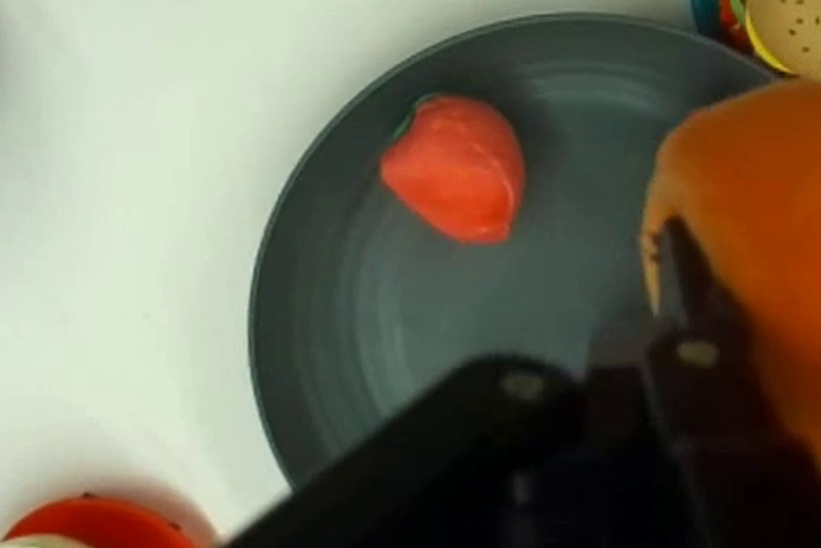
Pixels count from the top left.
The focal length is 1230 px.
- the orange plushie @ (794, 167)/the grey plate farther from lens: The grey plate.
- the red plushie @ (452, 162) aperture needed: 2.0 inches.
